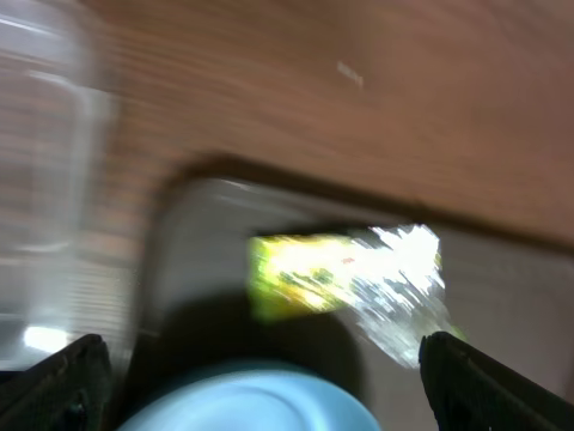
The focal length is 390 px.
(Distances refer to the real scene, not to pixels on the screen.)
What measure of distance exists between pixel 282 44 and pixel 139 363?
0.224 metres

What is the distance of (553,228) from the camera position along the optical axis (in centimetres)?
34.3

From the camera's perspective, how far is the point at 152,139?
22.8cm

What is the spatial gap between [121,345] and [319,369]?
0.143 m

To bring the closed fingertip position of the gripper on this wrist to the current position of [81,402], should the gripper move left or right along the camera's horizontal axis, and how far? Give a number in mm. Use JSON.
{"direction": "left", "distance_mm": 39}

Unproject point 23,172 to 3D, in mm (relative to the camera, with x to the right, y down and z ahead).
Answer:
(-149, -24, 209)

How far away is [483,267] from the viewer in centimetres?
32.4

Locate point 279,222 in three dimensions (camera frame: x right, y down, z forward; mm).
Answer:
(-6, 4, 262)

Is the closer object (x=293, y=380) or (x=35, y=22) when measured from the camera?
(x=35, y=22)

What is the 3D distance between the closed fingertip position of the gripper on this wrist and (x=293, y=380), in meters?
0.197

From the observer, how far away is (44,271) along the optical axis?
22.1cm

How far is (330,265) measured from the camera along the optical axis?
0.279 m

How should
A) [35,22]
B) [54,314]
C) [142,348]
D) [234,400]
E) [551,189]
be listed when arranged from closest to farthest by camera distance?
[35,22] → [54,314] → [142,348] → [234,400] → [551,189]

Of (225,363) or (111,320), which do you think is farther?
(225,363)

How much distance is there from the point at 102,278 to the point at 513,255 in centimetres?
31.7

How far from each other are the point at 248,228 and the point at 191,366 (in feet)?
0.336

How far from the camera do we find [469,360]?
80 millimetres

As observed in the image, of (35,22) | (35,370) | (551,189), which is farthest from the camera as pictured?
(551,189)

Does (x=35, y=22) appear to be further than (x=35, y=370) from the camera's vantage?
Yes

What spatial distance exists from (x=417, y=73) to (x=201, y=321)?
227mm

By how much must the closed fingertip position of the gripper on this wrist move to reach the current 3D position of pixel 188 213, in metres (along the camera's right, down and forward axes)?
(-0.055, -0.035, 0.147)

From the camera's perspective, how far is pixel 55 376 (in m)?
0.072

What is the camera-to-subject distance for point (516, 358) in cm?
35.5

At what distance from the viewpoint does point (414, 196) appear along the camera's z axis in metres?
0.294

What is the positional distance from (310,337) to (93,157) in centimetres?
19.0

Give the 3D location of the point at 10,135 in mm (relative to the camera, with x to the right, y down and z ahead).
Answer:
(-153, -44, 204)

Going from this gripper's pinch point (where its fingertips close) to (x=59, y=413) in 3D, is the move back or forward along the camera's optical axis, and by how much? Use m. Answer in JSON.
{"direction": "back", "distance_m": 0.020}
